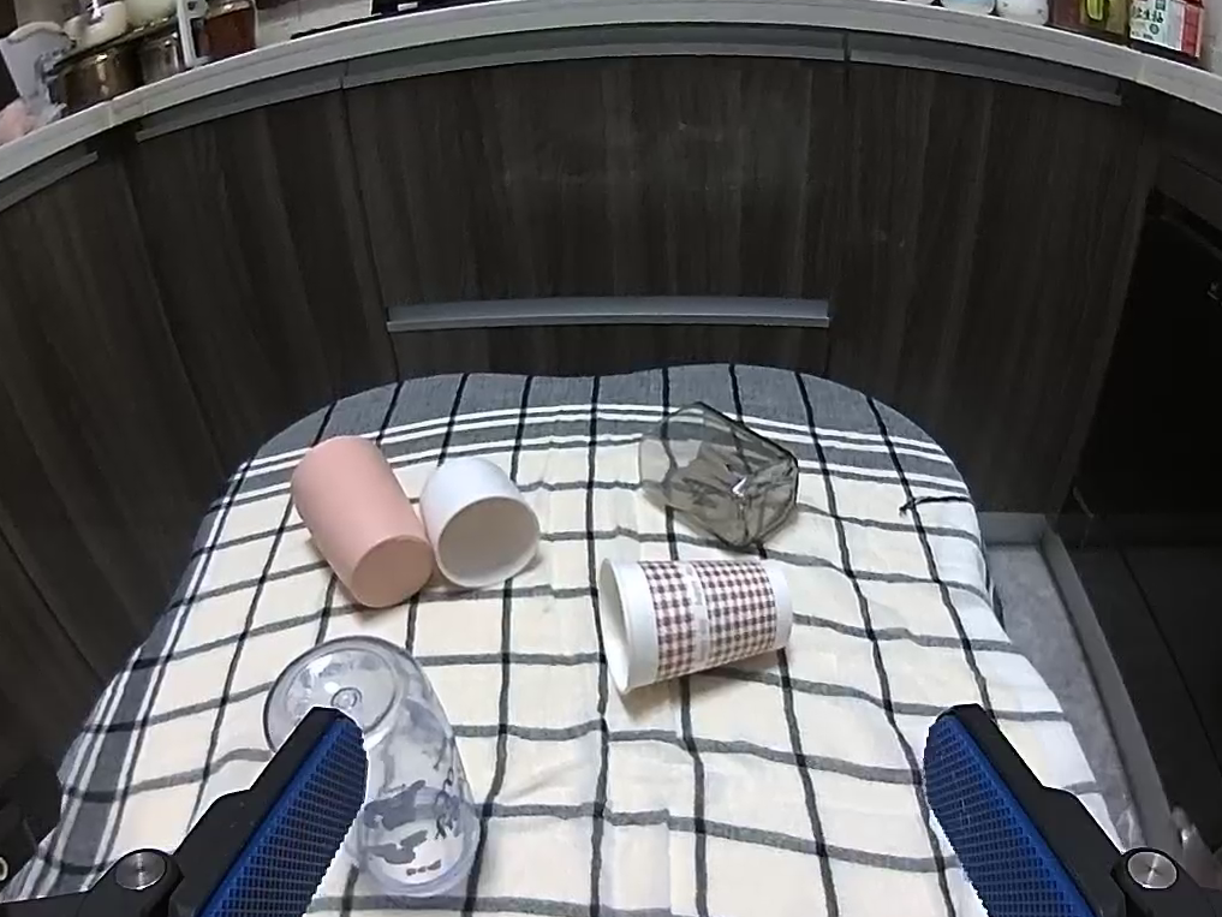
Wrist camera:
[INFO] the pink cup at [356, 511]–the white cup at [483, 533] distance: 8.2 cm
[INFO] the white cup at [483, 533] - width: 6.4 cm
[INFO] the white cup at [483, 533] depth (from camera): 44.5 cm
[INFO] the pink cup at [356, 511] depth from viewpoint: 43.5 cm
